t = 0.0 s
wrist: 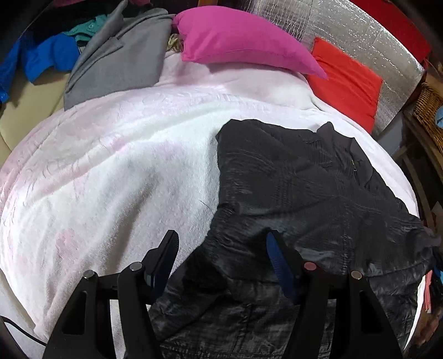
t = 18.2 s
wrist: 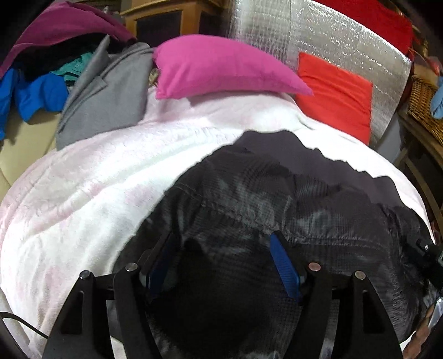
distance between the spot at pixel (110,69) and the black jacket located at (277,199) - 56.5 cm
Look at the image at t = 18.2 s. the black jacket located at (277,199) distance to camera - 14.4 cm
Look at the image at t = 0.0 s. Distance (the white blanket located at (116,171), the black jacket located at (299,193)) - 20.5 cm
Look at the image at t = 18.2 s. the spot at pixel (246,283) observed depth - 10.0 cm
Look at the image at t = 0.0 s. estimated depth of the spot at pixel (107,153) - 18.5 cm
